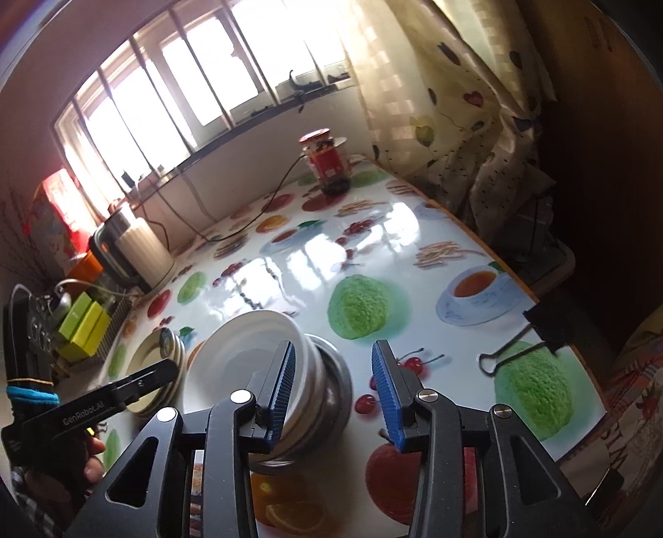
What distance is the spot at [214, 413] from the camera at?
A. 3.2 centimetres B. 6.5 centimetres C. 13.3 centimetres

B

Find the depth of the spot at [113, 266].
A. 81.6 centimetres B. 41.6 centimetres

B

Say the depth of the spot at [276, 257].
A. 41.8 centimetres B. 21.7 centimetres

A

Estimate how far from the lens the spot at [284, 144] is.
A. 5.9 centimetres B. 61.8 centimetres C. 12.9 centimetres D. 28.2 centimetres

B

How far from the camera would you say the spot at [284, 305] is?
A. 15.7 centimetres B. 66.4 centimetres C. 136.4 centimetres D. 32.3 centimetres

D

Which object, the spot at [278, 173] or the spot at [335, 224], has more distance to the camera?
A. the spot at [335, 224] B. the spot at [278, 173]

B

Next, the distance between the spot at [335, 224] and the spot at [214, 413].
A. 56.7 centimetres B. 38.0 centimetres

B

